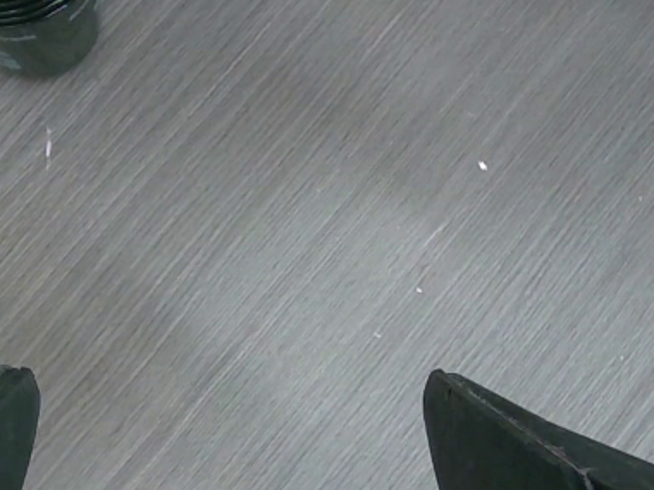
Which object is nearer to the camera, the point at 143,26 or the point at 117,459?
the point at 117,459

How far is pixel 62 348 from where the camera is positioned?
33.6cm

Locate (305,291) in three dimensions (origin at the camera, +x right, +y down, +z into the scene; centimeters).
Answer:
(-1.2, 2.5, 36.9)

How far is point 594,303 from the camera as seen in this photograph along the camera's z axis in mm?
404

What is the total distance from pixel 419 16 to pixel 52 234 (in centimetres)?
24.0

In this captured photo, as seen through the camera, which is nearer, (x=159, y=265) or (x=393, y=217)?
(x=159, y=265)

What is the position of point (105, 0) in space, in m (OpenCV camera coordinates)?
(-0.121, -0.133, 0.367)

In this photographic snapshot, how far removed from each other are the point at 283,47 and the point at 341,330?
0.161 metres

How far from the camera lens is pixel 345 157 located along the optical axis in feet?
1.260

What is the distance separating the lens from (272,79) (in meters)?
0.382

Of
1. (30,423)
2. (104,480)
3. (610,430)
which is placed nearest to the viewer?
(30,423)

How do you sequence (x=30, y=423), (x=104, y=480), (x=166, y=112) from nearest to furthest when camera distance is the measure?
(x=30, y=423), (x=104, y=480), (x=166, y=112)

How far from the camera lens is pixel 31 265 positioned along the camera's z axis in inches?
13.35

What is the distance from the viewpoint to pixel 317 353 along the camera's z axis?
36.5cm

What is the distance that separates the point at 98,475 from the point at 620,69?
0.377 metres

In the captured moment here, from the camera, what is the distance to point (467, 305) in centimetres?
38.7

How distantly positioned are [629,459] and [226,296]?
27.8 centimetres

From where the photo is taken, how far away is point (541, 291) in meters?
0.398

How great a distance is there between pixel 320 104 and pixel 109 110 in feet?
0.381

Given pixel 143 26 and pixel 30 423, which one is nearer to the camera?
pixel 30 423

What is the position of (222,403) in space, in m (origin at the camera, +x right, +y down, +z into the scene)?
(-0.055, 0.084, 0.351)

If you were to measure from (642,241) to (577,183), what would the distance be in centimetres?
5.2

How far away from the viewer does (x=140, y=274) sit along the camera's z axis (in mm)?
351
